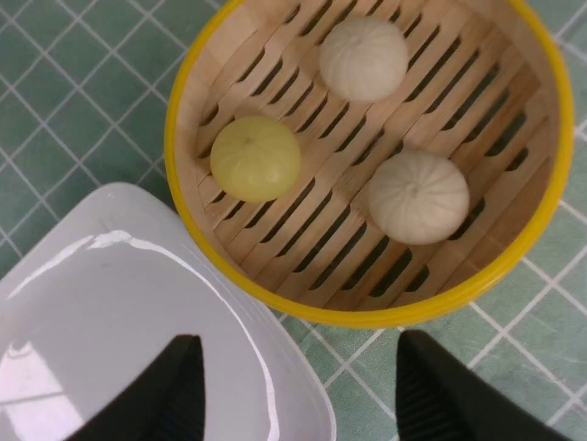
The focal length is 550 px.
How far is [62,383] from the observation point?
1.231ft

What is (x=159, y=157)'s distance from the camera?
0.402 metres

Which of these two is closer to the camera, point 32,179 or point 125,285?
point 125,285

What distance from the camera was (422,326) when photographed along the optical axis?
0.336 meters

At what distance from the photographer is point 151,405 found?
0.085 m

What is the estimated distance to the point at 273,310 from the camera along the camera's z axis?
35.2 centimetres

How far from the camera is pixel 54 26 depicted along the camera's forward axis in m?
0.453

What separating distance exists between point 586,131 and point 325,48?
0.165 meters

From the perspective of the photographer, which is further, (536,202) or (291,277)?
(291,277)

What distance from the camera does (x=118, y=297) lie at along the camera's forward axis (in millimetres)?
379

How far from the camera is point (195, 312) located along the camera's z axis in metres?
0.362

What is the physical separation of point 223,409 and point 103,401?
0.281 feet

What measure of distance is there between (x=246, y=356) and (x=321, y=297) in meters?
0.065

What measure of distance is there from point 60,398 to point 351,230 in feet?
0.752

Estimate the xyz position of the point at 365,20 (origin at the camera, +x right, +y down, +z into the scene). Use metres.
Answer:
(0.042, -0.117, 0.331)

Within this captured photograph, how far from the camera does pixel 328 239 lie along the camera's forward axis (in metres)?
0.338

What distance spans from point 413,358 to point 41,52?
44.6 cm

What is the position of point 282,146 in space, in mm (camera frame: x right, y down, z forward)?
(-6, -43, 321)

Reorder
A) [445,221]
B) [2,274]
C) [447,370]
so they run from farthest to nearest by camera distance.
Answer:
[2,274] > [445,221] > [447,370]

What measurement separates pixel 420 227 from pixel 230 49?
6.83 inches

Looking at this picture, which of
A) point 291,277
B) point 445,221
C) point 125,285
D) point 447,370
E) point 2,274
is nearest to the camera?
point 447,370

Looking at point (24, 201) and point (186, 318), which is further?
point (24, 201)

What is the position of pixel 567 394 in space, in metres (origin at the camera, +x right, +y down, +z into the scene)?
(0.150, 0.096, 0.311)
